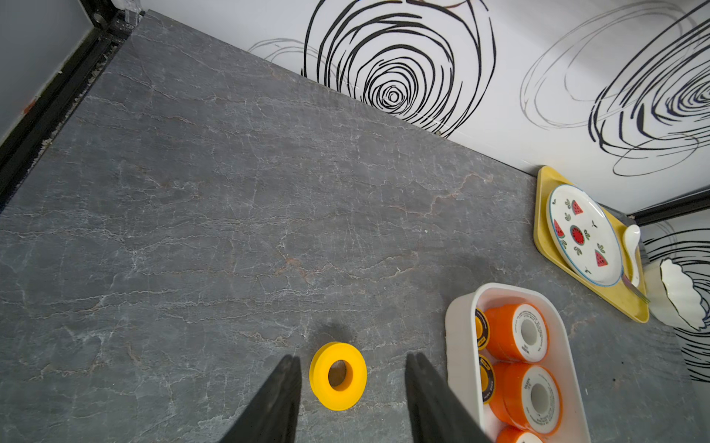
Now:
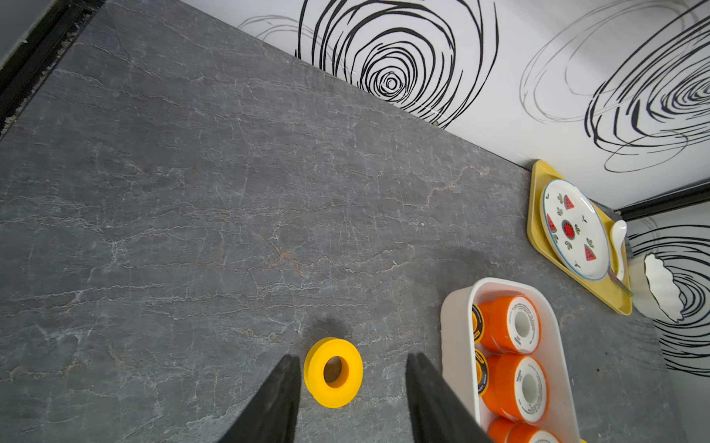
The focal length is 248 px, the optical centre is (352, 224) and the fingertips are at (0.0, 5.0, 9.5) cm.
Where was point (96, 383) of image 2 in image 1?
[117, 382]
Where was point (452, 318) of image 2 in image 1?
[456, 324]
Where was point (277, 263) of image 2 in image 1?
[283, 270]
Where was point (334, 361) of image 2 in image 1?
[339, 365]
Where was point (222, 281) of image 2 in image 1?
[232, 287]
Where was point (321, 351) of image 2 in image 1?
[326, 354]
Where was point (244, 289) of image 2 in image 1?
[253, 295]
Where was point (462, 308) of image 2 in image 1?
[465, 313]
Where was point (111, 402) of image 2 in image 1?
[130, 400]
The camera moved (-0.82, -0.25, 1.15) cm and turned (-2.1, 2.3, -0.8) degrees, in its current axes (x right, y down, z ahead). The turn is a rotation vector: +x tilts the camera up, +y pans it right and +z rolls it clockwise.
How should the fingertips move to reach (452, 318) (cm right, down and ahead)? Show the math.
Match in image 1: (456, 324)
Lens distortion: small
Corrected for the turn = (456, 324) rotated by (2.1, -2.3, 0.8) degrees = (442, 313)
Parallax in x = 442 − 452 = -10 px
Pixels from centre = 442 − 352 = 90 px
Depth = (focal length × move right − pixels from centre × move ahead) ÷ parallax = (248 × (-0.82) − 90 × 1.15) ÷ (-10) = (-203.36 − 103.5) ÷ (-10) = -306.86 ÷ (-10) = 30.7 cm
Right of the camera ≈ 12.3 cm
Down from the camera ≈ 10.9 cm
From the fingertips = (right, down, depth) − fingertips = (12.3, 10.9, 30.7) − (0.0, 5.0, 9.5) = (12.3, 5.9, 21.2) cm
Is that point where the fingertips would close? no
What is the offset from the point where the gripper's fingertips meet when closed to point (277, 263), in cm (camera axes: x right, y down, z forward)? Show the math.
Match in image 1: (283, 270)
Lens distortion: small
Corrected for the turn = (283, 270) rotated by (2.1, -2.3, 0.8) degrees = (272, 260)
Parallax in x = 272 − 277 = -5 px, too small to triangulate
Estimated depth ≈ 28.2 cm
Right of the camera ≈ -8.6 cm
Down from the camera ≈ 4.2 cm
From the fingertips = (right, down, depth) − fingertips = (-8.6, 4.2, 28.2) − (0.0, 5.0, 9.5) = (-8.6, -0.8, 18.7) cm
Is that point where the fingertips would close? no
